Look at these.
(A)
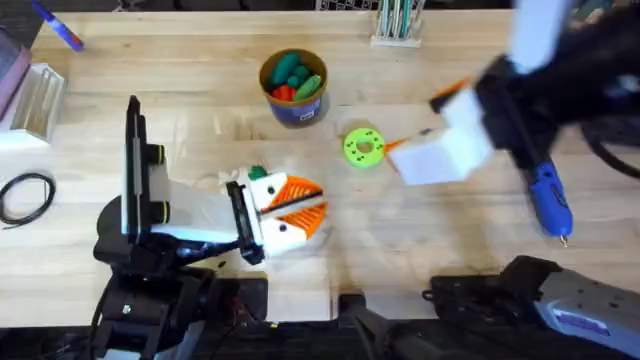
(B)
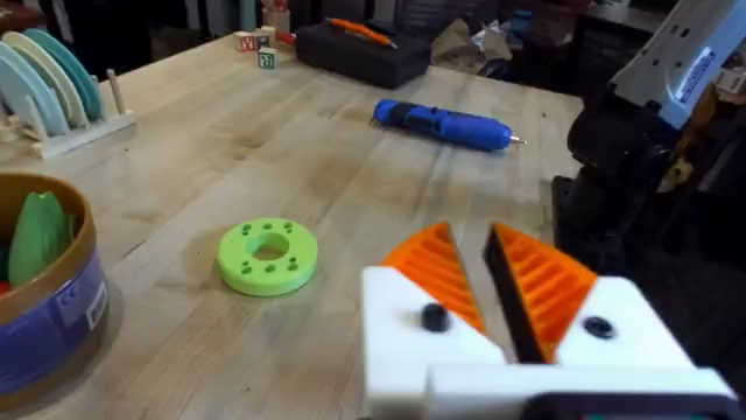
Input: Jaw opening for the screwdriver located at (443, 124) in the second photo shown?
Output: The width of the screwdriver located at (443, 124) in the second photo shown is 4.5 centimeters.
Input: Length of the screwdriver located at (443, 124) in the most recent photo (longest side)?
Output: Physically, the screwdriver located at (443, 124) in the most recent photo is about 23.4 centimeters in length.
